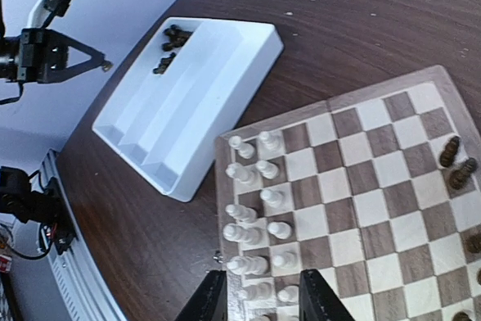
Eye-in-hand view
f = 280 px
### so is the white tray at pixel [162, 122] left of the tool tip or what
Yes

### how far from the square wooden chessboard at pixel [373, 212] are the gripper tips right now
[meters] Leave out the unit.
0.170

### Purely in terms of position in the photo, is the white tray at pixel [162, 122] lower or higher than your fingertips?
Higher

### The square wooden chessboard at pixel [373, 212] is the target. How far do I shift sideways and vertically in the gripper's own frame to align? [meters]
0.101 right and 0.068 down

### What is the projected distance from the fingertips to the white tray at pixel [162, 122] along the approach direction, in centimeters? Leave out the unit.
33.3

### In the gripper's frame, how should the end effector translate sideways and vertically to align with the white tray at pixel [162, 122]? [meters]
0.156 left and 0.065 down

